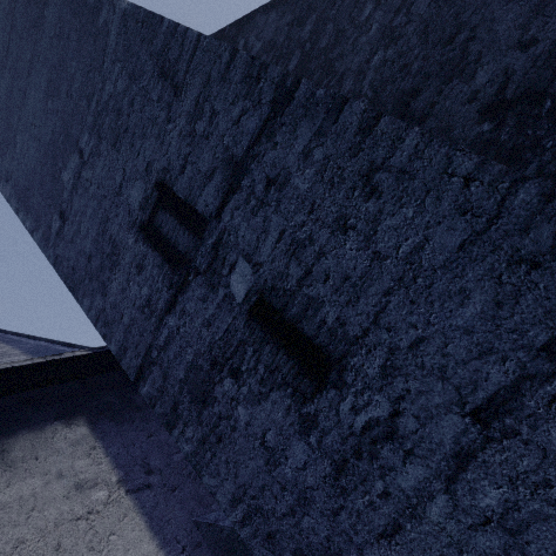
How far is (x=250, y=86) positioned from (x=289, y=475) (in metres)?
3.13

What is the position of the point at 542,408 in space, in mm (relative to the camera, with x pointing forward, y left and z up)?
(2081, -1371, -690)

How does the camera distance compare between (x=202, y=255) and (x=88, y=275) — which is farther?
(x=88, y=275)

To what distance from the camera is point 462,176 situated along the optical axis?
2.29m

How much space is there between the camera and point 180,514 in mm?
3832

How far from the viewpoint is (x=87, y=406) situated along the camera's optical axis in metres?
4.29

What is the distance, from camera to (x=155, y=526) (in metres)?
3.59

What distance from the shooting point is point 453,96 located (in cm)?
458

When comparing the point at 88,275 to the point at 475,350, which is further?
the point at 88,275

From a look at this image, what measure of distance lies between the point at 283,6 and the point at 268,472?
6306 millimetres

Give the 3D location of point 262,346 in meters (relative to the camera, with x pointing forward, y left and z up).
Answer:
(3.04, 0.14, -0.56)

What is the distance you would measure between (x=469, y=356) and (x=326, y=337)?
2.92 ft

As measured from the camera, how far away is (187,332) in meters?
3.51

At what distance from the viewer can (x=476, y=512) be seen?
7.32 feet

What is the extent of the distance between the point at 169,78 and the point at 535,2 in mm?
3768

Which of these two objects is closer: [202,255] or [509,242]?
[509,242]

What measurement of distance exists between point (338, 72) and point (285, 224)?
11.4 ft

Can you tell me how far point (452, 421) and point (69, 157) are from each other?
16.5 feet

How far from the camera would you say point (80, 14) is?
4.49 m

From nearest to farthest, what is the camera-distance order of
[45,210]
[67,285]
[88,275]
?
[88,275]
[67,285]
[45,210]

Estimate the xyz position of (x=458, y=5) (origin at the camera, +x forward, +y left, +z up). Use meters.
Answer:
(4.55, -1.98, 3.04)

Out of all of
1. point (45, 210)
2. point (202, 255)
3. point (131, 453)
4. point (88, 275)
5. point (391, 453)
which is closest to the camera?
point (391, 453)

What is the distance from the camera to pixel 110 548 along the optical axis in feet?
10.5
